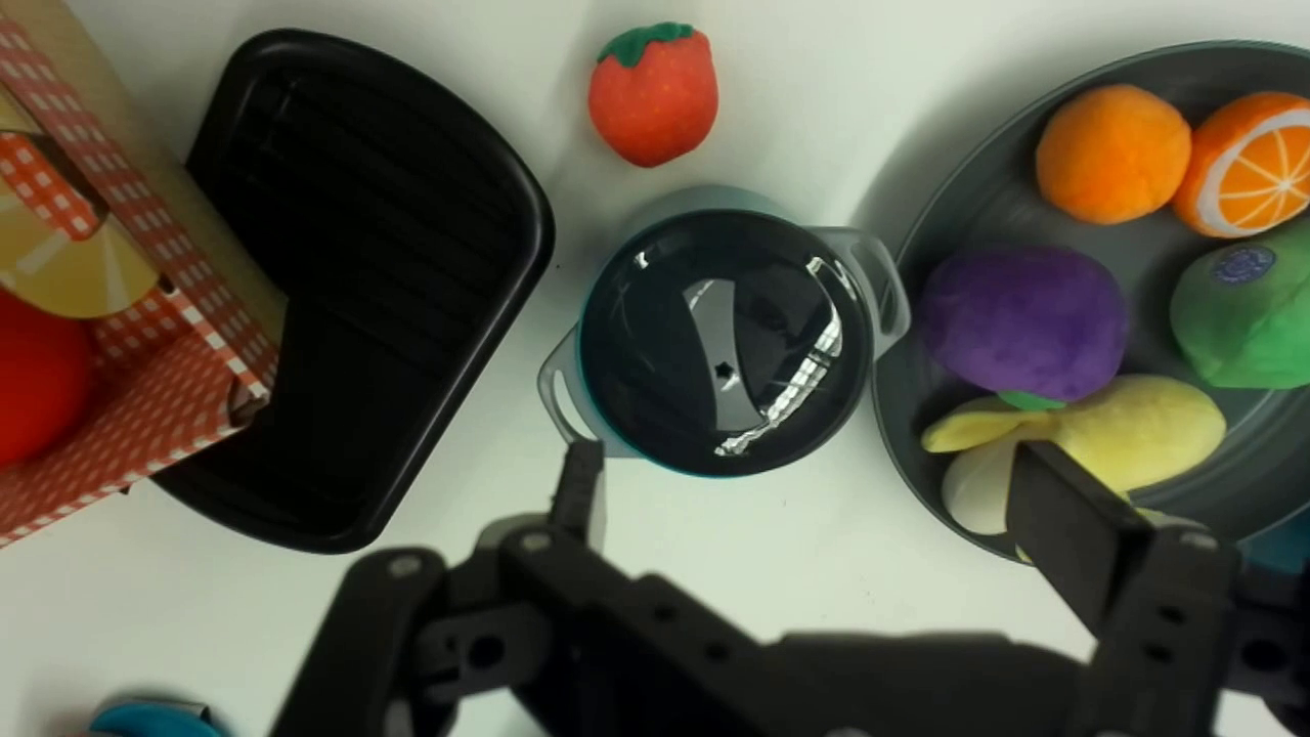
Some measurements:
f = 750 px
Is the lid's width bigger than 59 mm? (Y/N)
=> Y.
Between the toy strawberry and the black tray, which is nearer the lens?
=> toy strawberry
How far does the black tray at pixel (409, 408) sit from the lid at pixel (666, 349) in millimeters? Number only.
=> 178
